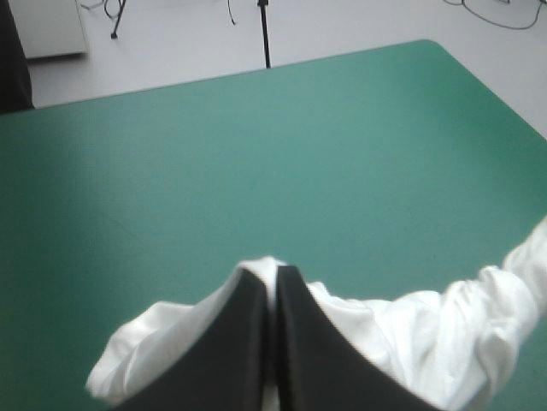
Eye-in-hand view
**dist the teal-green cover @ column 256, row 153 to the surface at column 135, row 173?
[a] 19.0 cm
[b] 11.0 cm
[c] 32.6 cm**
a

**Depth reading at the surface at column 206, row 50?
[a] 220.9 cm
[b] 127.5 cm**
a

**I need to know which of the teal-green cover @ column 256, row 153 and the surface at column 186, row 53 is farther from the camera.
[a] the surface at column 186, row 53
[b] the teal-green cover @ column 256, row 153**
a

**Is the distance from the camera to the surface at column 515, row 80 smaller than the distance from the camera to the surface at column 135, row 173?
[a] No
[b] Yes**
a

